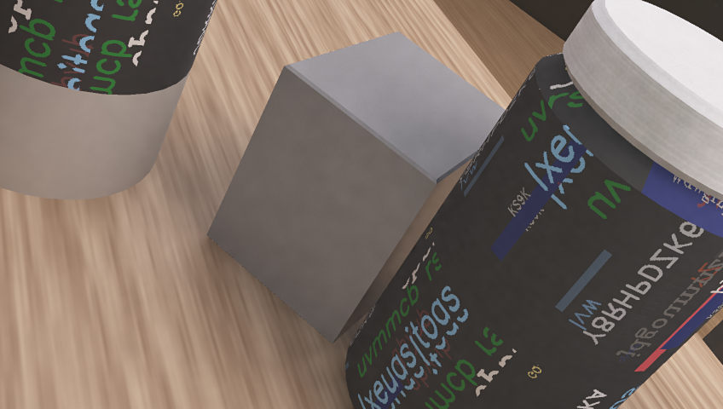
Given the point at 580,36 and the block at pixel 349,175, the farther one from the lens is the block at pixel 349,175.
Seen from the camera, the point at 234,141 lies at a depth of 29.7cm.
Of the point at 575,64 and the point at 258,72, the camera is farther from the point at 258,72.
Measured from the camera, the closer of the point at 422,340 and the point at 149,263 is the point at 422,340.
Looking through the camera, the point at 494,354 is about 18.0cm away.
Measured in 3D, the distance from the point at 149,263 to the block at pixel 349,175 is 6.6cm.
